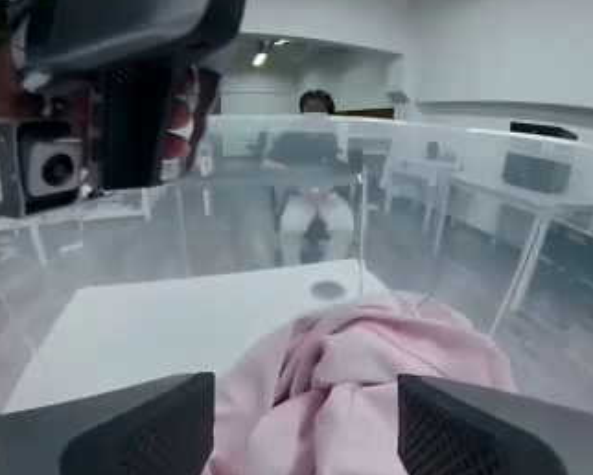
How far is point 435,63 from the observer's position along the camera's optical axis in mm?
2944

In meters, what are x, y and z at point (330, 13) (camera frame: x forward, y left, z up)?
(2.847, -0.402, 2.739)

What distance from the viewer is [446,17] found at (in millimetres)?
2574

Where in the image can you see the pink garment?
(341, 385)

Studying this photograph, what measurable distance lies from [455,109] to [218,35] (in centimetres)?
375.1

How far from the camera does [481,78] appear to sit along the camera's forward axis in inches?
93.90

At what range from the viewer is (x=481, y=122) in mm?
2611

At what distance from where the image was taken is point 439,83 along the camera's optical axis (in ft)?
9.798

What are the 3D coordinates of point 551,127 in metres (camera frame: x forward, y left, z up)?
(1.458, -1.788, 0.777)

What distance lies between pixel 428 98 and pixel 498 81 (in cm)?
108.0

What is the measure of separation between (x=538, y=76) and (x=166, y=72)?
3.103m

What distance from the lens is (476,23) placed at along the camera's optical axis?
2.230 metres

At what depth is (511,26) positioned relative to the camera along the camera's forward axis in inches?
73.88

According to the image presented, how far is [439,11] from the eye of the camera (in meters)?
2.639
